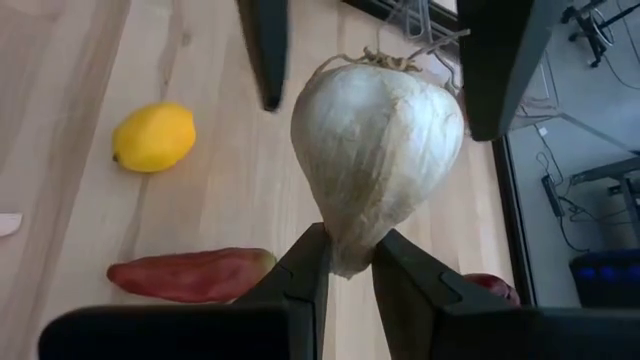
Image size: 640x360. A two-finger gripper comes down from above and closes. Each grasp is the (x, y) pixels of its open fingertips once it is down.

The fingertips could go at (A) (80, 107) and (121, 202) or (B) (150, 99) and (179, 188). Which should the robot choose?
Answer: B

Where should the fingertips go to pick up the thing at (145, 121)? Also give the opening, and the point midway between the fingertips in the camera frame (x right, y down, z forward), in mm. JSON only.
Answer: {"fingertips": [[131, 105], [182, 182]], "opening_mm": 77, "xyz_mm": [-139, -31, 271]}

